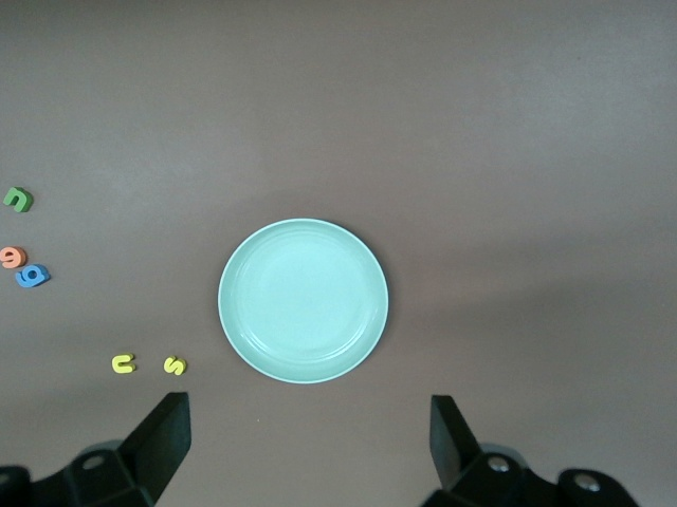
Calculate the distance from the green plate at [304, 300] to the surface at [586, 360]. approx 36.3 cm
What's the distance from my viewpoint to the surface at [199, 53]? The depth is 46.2 cm.
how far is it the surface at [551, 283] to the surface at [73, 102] The distance is about 60.7 cm.
